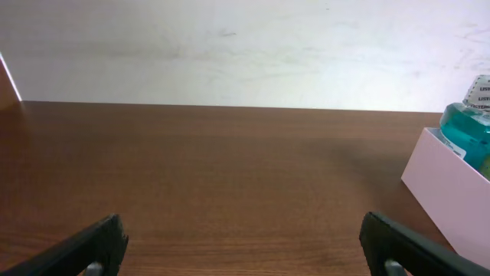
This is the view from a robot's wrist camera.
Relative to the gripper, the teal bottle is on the right.
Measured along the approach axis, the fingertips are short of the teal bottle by 7.8 inches.
